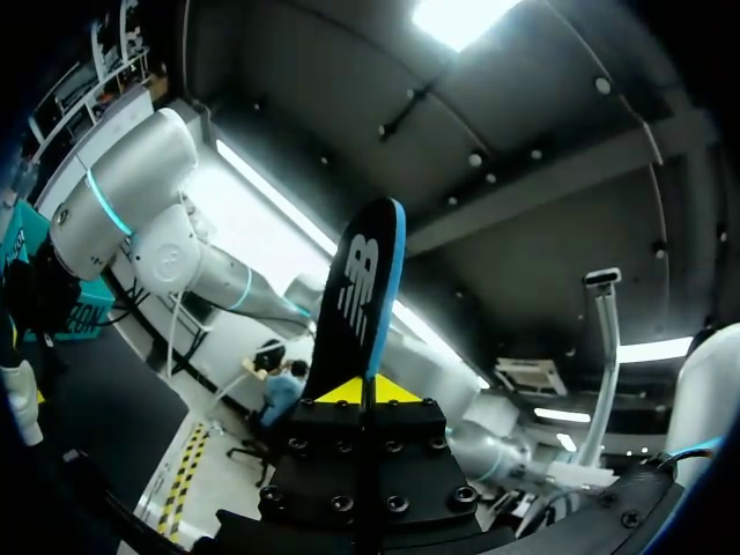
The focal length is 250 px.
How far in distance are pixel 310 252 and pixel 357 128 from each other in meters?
1.740

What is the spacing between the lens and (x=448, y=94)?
152.9cm

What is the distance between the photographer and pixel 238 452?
1.573 m

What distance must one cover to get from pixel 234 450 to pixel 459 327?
3.397 m

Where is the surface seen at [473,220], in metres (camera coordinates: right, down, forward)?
(0.930, -0.590, 2.054)

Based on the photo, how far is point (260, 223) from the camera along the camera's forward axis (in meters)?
3.019

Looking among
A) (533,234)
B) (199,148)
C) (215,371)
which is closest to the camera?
(533,234)

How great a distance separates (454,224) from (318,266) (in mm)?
1883

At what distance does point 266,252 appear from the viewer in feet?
9.804

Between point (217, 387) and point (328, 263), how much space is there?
227.4 cm

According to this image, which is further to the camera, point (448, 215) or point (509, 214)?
point (448, 215)

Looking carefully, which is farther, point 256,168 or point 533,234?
point 256,168

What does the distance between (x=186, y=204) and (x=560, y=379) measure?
5.761m

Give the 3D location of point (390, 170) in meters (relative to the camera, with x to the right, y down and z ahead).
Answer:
(0.208, -1.311, 2.589)

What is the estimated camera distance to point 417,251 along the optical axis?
2916 mm

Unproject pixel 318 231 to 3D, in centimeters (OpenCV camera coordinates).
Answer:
(-64.8, -63.7, 285.8)

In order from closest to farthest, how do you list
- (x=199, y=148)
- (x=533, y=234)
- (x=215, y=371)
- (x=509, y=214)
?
(x=509, y=214), (x=533, y=234), (x=215, y=371), (x=199, y=148)

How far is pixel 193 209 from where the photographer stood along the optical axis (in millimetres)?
2597

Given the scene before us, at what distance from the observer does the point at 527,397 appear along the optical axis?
3.476 meters

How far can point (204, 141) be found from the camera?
2.781 meters

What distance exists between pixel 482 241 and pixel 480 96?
5.545 ft

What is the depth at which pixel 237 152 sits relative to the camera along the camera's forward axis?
8.362 ft

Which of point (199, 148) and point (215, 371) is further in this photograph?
point (199, 148)
